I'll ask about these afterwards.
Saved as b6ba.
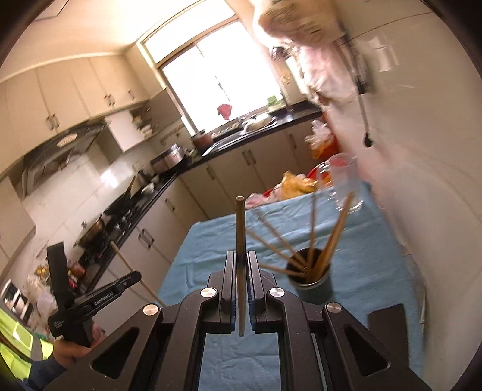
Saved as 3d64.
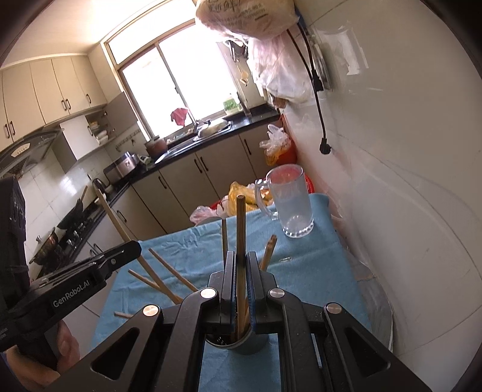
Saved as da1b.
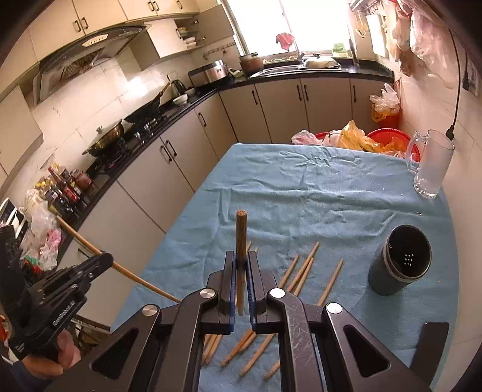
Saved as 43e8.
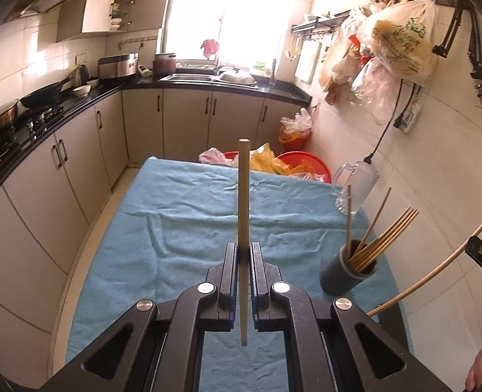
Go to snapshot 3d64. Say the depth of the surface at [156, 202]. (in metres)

1.63 m.

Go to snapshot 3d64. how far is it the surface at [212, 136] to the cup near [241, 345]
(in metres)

About 1.40 m.

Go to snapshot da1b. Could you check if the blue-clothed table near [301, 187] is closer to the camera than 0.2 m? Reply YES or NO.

NO

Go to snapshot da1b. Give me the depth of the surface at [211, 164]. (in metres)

The camera is 1.49 m from the surface at [211, 164].

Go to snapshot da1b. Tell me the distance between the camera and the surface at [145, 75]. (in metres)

Close to 1.22 m.

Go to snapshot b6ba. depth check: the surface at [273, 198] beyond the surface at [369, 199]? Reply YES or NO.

YES

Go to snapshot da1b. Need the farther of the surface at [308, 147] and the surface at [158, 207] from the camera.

The surface at [158, 207] is further away.

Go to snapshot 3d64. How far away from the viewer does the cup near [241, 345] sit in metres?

The cup near [241, 345] sits about 0.20 m away.

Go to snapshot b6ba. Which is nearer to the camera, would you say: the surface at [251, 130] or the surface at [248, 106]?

That would be the surface at [251, 130].

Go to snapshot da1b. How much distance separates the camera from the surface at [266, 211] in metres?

It's about 0.40 m away.

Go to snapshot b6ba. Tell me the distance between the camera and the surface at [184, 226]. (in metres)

Roughly 1.65 m from the viewpoint.

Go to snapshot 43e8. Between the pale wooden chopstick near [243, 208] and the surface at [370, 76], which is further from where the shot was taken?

The surface at [370, 76] sits farther back.

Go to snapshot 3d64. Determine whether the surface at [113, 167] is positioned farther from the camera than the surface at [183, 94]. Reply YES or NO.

NO

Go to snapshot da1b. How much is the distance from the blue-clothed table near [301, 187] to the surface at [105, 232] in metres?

~0.94 m

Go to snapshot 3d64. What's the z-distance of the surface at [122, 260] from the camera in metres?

Depth: 0.14 m.

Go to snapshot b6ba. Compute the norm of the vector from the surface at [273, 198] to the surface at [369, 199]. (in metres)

Somewhere around 0.58 m.

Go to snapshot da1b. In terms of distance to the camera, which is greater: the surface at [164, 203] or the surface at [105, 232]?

The surface at [164, 203] is the farther one.

